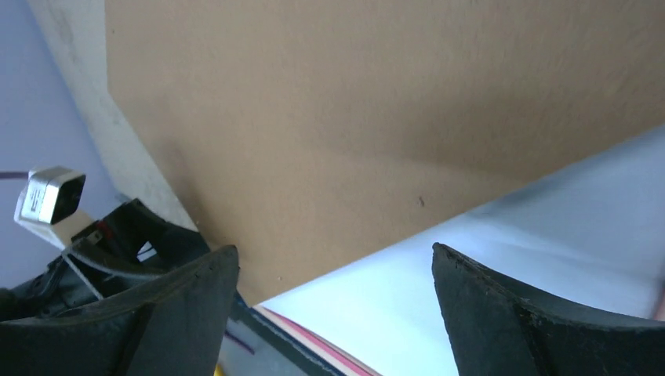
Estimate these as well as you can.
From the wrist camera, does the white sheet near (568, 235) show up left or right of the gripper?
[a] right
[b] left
[a]
